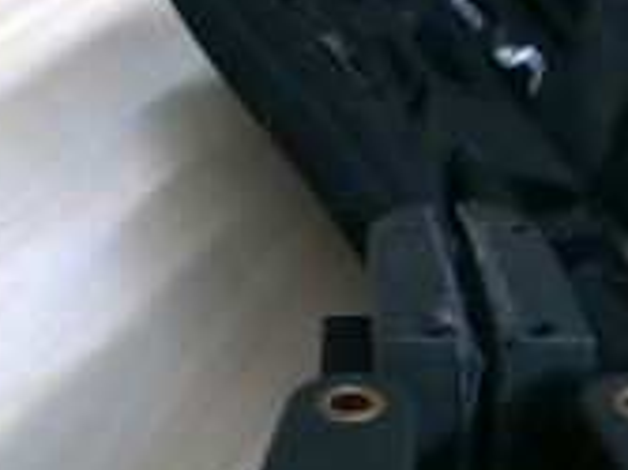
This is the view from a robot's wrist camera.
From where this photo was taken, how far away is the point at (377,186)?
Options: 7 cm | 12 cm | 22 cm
12 cm
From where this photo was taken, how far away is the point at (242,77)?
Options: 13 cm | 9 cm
13 cm
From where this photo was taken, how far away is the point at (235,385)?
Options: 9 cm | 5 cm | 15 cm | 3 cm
15 cm
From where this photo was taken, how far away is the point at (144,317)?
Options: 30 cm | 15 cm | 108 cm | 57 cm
15 cm
